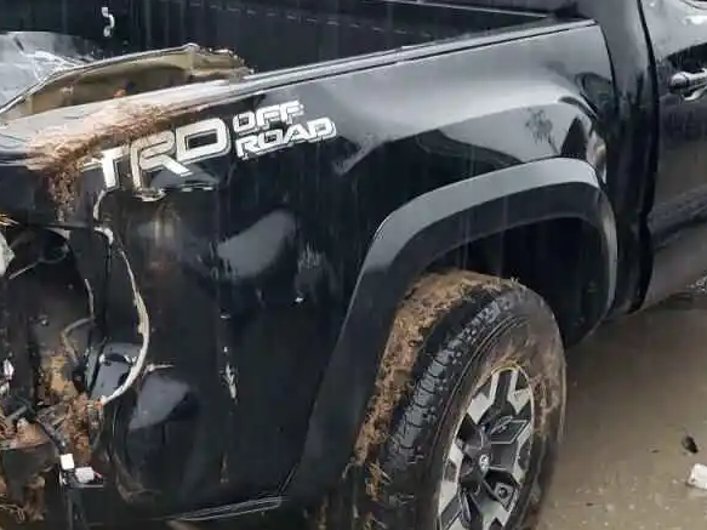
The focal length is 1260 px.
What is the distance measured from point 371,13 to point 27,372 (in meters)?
1.92

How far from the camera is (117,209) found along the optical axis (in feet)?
6.84

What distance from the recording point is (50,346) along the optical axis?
213 centimetres

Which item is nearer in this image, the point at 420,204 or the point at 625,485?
the point at 420,204

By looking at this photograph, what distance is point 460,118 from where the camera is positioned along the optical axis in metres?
2.81

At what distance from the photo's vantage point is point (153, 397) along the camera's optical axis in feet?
7.24

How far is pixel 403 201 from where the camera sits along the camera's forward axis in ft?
8.78

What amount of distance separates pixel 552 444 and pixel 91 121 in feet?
5.53

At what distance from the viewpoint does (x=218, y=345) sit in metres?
2.29

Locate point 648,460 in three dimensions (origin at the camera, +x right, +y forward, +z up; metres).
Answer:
(0.94, 4.08, -0.62)

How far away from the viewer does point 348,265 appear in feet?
8.36

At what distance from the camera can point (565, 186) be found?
3.07 m

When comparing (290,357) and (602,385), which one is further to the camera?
(602,385)

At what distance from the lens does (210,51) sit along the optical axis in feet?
12.8

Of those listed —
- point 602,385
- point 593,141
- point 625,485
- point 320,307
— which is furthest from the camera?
point 602,385

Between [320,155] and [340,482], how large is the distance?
2.46 ft

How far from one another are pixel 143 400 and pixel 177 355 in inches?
3.9

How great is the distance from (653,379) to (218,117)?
2.89 metres

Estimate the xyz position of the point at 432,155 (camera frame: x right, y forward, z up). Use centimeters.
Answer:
(17, 272, 24)

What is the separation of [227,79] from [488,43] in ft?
2.12

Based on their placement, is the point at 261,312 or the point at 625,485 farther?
the point at 625,485

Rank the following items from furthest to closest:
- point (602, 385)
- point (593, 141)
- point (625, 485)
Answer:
point (602, 385)
point (625, 485)
point (593, 141)

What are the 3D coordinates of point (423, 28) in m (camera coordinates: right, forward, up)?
(0.20, 3.61, 0.68)
